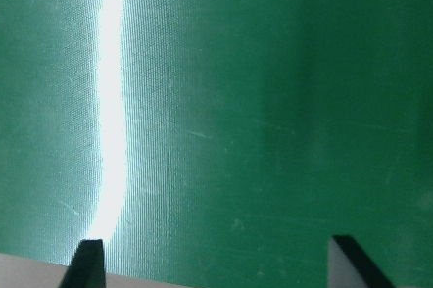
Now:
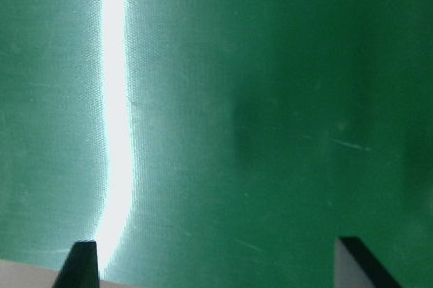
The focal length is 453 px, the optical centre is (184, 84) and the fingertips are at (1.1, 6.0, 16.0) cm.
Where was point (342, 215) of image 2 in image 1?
[338, 211]
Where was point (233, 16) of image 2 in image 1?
[245, 30]
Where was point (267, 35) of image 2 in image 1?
[277, 48]
